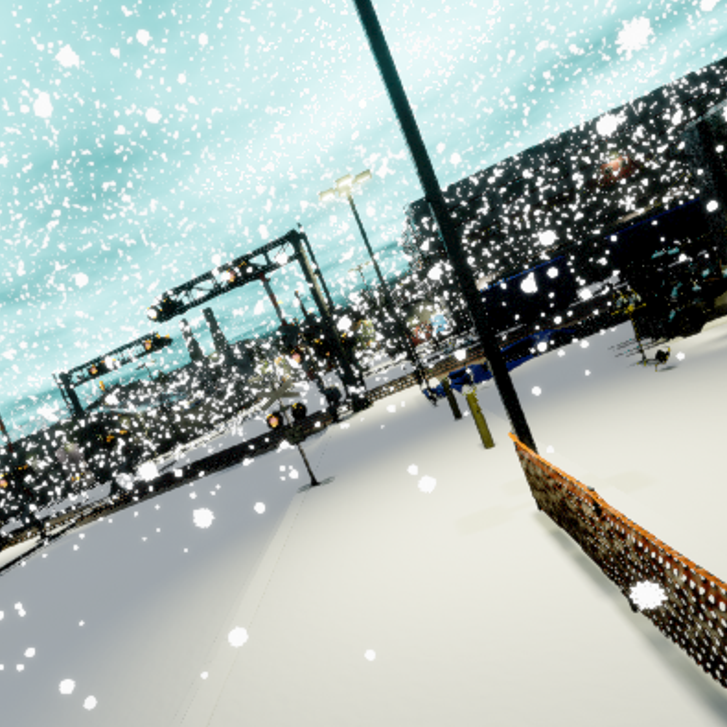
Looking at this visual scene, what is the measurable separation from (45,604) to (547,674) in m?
14.5

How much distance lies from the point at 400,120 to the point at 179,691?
25.3ft

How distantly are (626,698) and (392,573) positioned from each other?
3.80 metres

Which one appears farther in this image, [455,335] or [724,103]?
[455,335]

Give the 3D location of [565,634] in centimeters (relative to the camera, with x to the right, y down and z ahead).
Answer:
(167, 230, 492)

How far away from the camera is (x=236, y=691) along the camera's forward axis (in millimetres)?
5725

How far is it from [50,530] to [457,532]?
29.7m

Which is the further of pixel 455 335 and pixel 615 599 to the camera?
pixel 455 335

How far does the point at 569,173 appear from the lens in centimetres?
6915

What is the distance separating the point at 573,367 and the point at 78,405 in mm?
31947

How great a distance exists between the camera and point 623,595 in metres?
5.25

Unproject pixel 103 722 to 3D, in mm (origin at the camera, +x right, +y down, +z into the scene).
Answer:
(-3287, 4575, 6546)

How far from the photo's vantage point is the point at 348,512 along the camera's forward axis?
1117cm

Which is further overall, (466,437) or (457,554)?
(466,437)

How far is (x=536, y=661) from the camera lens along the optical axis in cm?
468

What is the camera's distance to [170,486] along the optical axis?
2965 centimetres

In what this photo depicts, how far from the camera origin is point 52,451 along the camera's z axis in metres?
61.4

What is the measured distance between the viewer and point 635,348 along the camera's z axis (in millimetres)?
17299

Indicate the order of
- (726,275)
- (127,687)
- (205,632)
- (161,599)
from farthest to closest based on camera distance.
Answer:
(726,275) → (161,599) → (205,632) → (127,687)

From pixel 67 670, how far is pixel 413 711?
23.9 feet

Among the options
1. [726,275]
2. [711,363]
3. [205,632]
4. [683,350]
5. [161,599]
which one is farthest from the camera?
[726,275]

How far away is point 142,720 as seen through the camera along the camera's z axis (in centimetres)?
627

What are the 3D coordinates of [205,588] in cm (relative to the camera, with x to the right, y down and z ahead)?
(-306, 437, 1056)
